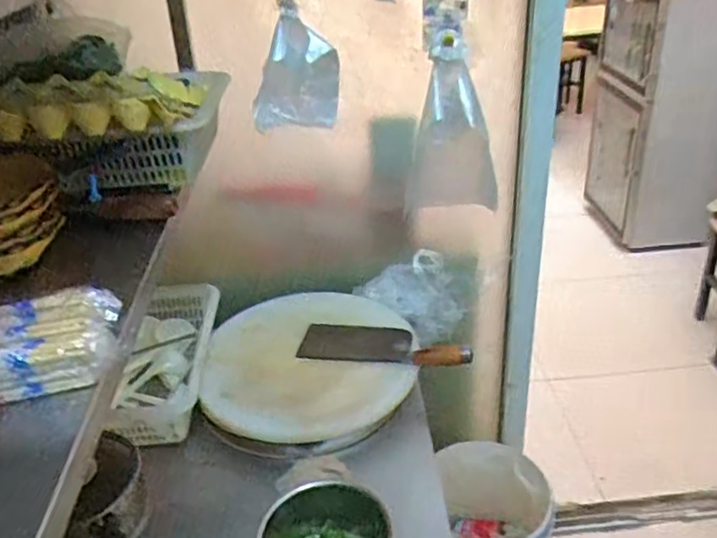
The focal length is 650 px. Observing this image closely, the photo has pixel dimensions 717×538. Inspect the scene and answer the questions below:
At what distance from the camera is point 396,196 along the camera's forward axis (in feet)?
3.90

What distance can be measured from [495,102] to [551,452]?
4.384 ft

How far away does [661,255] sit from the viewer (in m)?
2.71

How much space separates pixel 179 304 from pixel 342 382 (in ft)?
1.22

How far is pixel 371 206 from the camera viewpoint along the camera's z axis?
118.9cm

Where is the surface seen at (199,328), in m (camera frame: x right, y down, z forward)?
(-0.294, 0.111, 1.209)

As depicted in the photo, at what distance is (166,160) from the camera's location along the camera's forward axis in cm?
82.4

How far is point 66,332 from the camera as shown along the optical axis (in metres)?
0.53

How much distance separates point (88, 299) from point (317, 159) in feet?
2.11

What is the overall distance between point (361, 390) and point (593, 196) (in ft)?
6.94

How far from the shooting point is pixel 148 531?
824 mm

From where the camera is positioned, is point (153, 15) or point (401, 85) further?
point (401, 85)

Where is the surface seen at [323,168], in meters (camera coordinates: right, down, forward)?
(-0.061, -0.176, 1.142)

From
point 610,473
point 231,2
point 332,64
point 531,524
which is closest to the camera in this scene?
point 231,2

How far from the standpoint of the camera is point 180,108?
0.78 m

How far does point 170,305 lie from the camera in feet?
3.92

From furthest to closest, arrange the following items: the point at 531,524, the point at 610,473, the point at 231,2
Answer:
the point at 610,473
the point at 531,524
the point at 231,2

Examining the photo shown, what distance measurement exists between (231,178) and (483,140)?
0.45m

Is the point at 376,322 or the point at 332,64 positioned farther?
the point at 376,322

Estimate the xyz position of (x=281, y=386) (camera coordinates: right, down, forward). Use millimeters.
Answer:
(-122, 184, 1024)

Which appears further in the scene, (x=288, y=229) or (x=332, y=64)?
(x=288, y=229)

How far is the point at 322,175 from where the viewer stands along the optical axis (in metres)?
1.15

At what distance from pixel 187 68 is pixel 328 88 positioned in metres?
0.23
